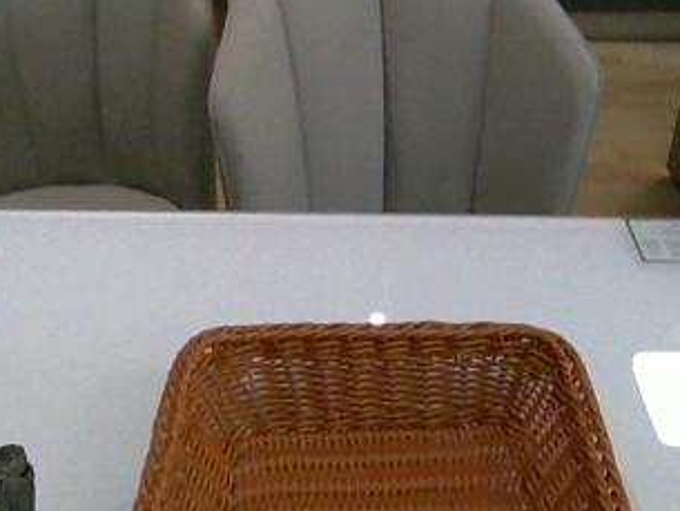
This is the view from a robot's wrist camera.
Please tell me the depth of pixel (469, 137) as seen from the camera. Answer in cm. 111.8 cm
What is the true 3D distance from pixel (469, 137) to pixel (230, 172), in cm? 30.4 cm
which is deeper pixel (230, 172) or pixel (366, 371) Pixel (230, 172)
i need the depth for pixel (360, 480)
Answer in cm. 52.9 cm
Give the depth of pixel (134, 190) relative to the camera. Answer in cm. 142.6 cm
What's the length of the vector from pixel (322, 181) to pixel (134, 190), in cm? 41.7 cm
Find the real distance, not the image one, between pixel (360, 480) and pixel (366, 371). Answer in cm. 6.8 cm
